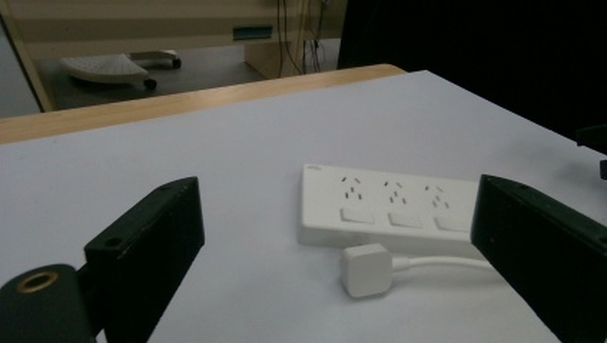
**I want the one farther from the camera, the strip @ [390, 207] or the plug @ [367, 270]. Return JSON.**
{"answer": "strip"}

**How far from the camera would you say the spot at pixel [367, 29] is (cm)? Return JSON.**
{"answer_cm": 141.3}

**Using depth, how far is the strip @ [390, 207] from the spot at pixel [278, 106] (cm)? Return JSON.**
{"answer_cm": 24.9}

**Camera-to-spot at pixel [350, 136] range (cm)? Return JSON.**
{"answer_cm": 42.6}

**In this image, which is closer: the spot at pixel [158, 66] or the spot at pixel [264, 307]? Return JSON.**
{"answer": "spot at pixel [264, 307]"}

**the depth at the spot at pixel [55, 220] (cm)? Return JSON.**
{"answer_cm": 25.7}

